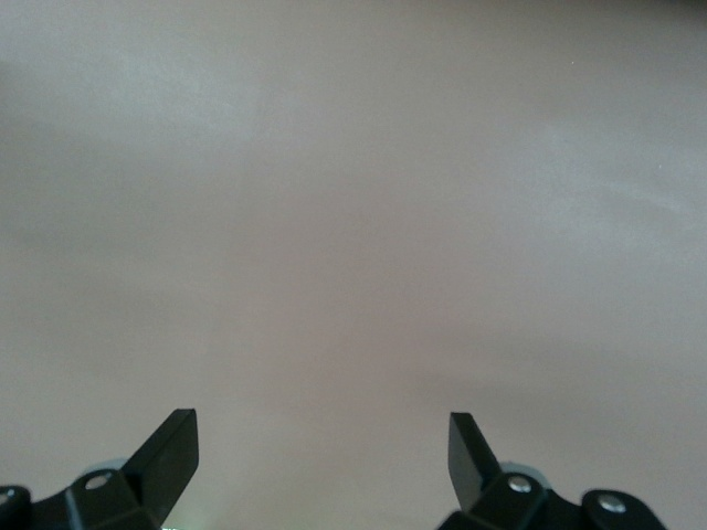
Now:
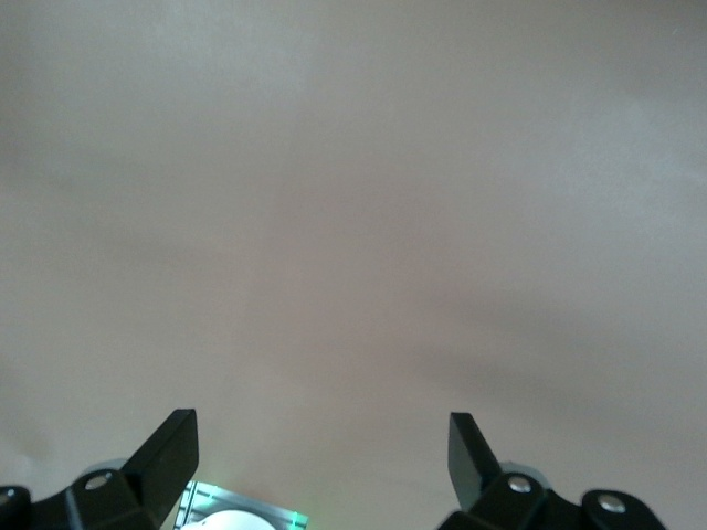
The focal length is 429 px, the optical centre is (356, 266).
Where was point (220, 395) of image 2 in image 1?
hidden
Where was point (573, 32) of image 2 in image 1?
[485, 69]
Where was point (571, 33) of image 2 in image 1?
[483, 70]
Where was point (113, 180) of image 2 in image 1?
[75, 232]
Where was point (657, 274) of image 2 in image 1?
[595, 278]
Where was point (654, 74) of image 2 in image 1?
[561, 100]
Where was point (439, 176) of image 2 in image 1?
[380, 204]
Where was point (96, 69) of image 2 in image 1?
[57, 131]
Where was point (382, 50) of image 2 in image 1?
[317, 96]
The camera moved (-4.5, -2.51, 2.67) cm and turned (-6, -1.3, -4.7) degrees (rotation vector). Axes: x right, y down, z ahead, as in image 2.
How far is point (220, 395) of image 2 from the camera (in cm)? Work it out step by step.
Same point in image 1: hidden, so can't triangulate
Estimated depth ≈ 58.1 cm
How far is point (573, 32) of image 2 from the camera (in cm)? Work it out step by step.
Same point in image 1: (485, 69)
Lens distortion: small
Without the rotation = (485, 69) rotated by (6, 1.3, 4.7) degrees = (522, 23)
Parallax in x = 522 - 573 = -51 px
Pixels from centre = 522 - 356 = 166 px
Depth = (focal length × move right - pixels from centre × move ahead) / parallax = (429 × (-4.5) - 166 × 2.67) / (-51) = (-1930.5 - 443.22) / (-51) = -2373.72 / (-51) = 46.5 cm
